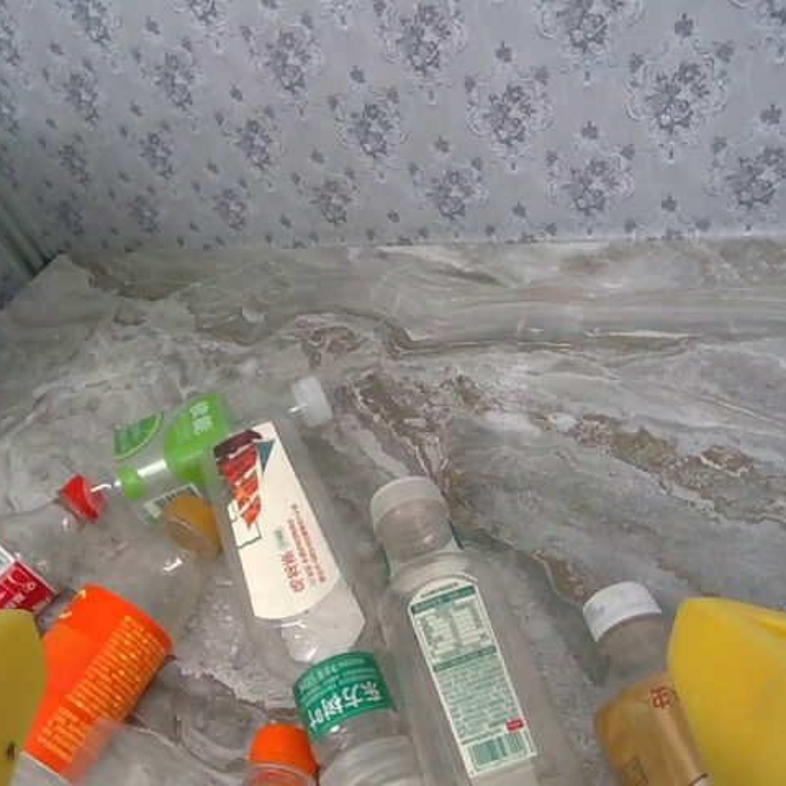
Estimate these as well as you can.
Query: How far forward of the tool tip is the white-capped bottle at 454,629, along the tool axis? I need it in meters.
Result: 0.127 m
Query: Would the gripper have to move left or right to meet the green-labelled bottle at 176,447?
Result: left
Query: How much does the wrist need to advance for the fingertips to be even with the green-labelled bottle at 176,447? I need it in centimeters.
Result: 27.3 cm
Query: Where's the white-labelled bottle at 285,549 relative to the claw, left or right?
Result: left
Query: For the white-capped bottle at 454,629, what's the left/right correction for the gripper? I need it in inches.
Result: right: 1.7 in
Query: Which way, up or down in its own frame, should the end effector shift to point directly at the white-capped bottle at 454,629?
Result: down
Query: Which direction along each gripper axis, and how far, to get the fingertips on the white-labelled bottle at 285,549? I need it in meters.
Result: left: 0.031 m, then down: 0.127 m, then forward: 0.177 m
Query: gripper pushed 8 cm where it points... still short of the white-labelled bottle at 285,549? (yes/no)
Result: yes
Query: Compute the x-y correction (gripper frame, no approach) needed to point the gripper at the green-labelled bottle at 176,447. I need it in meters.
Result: left: 0.107 m, then down: 0.126 m
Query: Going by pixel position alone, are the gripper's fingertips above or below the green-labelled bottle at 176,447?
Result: below
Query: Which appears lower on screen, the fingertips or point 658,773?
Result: point 658,773
